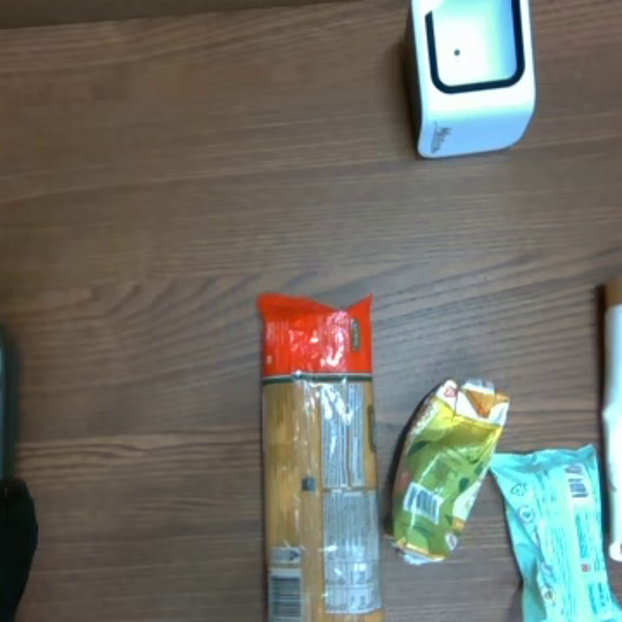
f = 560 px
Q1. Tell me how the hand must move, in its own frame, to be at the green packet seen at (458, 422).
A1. 100 millimetres right, 178 millimetres down, 259 millimetres forward

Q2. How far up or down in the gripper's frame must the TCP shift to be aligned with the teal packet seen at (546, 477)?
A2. 221 millimetres down

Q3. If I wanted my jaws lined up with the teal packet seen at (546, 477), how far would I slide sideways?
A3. 169 millimetres right

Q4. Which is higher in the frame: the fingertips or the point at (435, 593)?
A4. the fingertips

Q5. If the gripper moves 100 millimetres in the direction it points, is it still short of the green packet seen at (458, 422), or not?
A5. yes

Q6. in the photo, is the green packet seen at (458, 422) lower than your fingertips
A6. no

